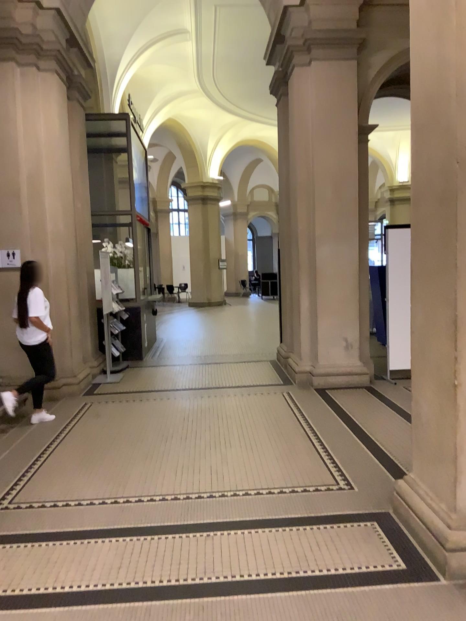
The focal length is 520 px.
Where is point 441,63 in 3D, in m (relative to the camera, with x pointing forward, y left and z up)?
(2.44, -0.98, 1.16)

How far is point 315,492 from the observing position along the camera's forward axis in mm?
3477

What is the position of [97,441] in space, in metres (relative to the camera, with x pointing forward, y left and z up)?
(4.58, 1.21, -1.18)

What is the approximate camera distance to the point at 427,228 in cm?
269

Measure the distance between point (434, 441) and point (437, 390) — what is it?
0.27m

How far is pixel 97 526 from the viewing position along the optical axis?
3123mm

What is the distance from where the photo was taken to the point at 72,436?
472cm

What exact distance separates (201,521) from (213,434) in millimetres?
1559

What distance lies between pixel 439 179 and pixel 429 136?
220 millimetres

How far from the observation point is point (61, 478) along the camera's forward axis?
3848 millimetres

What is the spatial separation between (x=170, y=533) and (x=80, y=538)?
20.3 inches

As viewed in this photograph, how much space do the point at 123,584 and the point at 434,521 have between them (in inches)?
62.7

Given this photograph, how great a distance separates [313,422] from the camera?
4.89 meters

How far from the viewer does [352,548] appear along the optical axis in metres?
2.79

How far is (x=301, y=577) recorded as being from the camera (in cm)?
255

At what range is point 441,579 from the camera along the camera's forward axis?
2488 mm

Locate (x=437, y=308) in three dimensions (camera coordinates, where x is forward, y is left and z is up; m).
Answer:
(2.69, -1.06, 0.00)
